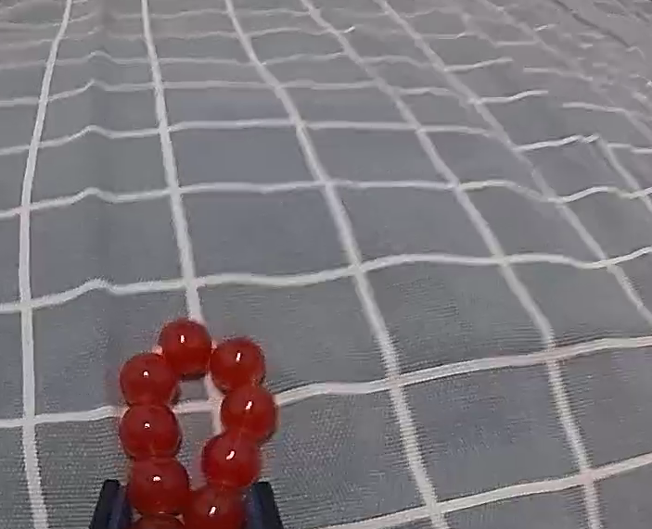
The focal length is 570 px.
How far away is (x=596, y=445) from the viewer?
0.144 metres

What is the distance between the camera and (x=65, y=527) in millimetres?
103

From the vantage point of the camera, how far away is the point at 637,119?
0.942 feet

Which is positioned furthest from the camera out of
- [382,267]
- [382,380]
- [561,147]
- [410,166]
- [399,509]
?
[561,147]

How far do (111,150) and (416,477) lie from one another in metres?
0.144

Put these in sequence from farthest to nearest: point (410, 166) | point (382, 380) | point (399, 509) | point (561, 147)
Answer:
point (561, 147), point (410, 166), point (382, 380), point (399, 509)

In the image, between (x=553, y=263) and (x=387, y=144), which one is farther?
(x=387, y=144)

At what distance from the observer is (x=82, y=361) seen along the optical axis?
0.429 ft

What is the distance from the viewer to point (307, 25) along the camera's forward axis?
0.302 meters

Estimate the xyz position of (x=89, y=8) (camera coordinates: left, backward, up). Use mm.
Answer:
(130, -299, 159)

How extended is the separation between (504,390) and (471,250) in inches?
1.94

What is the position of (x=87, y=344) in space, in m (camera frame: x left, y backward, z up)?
(0.060, -0.135, -0.019)

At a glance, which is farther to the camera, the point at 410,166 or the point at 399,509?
the point at 410,166

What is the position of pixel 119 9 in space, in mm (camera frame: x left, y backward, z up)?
(112, -300, 155)

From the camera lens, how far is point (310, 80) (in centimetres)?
24.7

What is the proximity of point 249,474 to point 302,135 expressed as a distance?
0.131m

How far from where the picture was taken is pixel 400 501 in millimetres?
126

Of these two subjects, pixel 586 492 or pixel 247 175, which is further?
pixel 247 175

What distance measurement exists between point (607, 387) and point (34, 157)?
0.659 ft

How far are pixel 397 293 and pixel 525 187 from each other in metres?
0.085

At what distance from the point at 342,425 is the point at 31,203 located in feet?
0.386

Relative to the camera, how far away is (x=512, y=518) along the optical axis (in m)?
0.127

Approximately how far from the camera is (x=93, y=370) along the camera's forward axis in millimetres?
130
